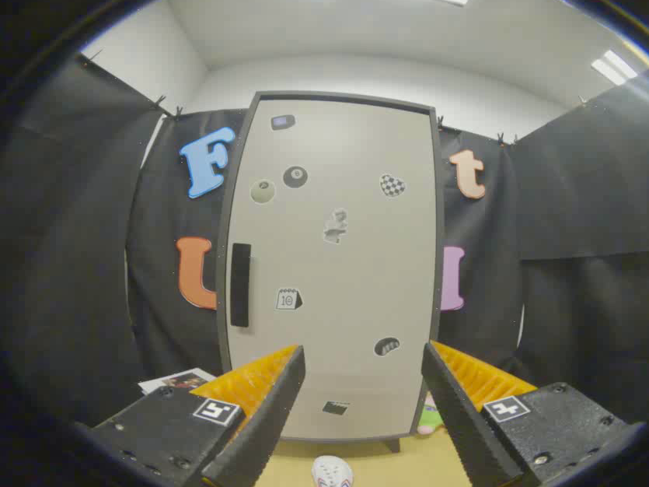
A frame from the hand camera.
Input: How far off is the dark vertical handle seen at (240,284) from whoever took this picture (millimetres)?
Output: 414 millimetres
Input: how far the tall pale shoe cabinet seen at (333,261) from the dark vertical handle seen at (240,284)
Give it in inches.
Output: 6.5 inches
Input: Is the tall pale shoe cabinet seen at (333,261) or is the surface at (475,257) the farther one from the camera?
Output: The surface at (475,257)
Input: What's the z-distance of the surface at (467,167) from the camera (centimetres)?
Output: 105.0 centimetres
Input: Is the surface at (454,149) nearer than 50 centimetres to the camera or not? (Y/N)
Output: N
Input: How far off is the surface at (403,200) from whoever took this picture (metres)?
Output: 0.449 metres
